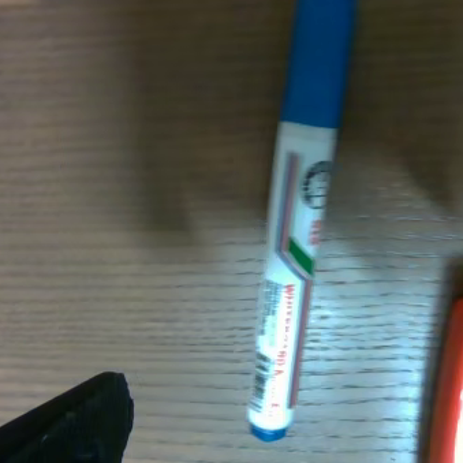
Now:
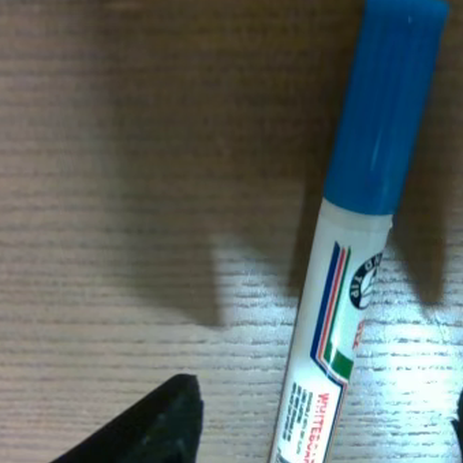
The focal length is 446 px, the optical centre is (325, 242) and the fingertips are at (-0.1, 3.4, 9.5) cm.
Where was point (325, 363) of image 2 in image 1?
[287, 257]
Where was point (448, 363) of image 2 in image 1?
[400, 276]
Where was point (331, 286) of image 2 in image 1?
[287, 188]
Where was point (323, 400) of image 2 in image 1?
[289, 292]
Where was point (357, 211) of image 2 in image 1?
[305, 123]
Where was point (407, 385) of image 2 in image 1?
[367, 299]
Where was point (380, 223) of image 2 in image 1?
[325, 134]
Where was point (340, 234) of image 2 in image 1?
[293, 144]
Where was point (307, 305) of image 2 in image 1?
[272, 208]
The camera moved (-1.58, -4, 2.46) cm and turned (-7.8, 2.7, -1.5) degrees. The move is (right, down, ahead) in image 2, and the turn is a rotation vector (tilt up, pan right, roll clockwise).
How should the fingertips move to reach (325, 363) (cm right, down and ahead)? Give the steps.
In image 1: (287, 257)
Lens distortion: small
Corrected for the turn = (287, 257) rotated by (7.8, -2.7, 1.5) degrees = (266, 195)
Parallax in y = 195 - 363 = -168 px
Pixels from centre = 195 - 242 = -47 px
Depth = (focal length · move down - pixels from centre · move ahead) / parallax = (446 · (-4) - (-47) · 2.46) / (-168) = (-1784 - (-115.62)) / (-168) = -1668.38 / (-168) = 9.9 cm
Right of the camera = (x - centre x) · depth / focal length = (325 - 325) · 9.9 / 446 = 0.0 cm
Down from the camera = (y - centre y) · depth / focal length = (363 - 242) · 9.9 / 446 = 2.7 cm
Offset = (right, down, depth) - fingertips = (0.0, 2.7, 9.9) - (-0.1, 3.4, 9.5) = (0.1, -0.7, 0.4) cm
If I closed now, would that point be between the fingertips? maybe
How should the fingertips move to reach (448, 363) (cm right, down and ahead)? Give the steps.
In image 1: (400, 276)
Lens distortion: small
Corrected for the turn = (400, 276) rotated by (7.8, -2.7, 1.5) degrees = (378, 217)
Parallax in y = 217 - 363 = -146 px
Pixels from centre = 217 - 242 = -25 px
Depth = (focal length · move down - pixels from centre · move ahead) / parallax = (446 · (-4) - (-25) · 2.46) / (-146) = (-1784 - (-61.5)) / (-146) = -1722.5 / (-146) = 11.8 cm
Right of the camera = (x - centre x) · depth / focal length = (448 - 325) · 11.8 / 446 = 3.3 cm
Down from the camera = (y - centre y) · depth / focal length = (363 - 242) · 11.8 / 446 = 3.2 cm
Offset = (right, down, depth) - fingertips = (3.3, 3.2, 11.8) - (-0.1, 3.4, 9.5) = (3.4, -0.2, 2.3) cm
If I closed now, would that point be between the fingertips? no
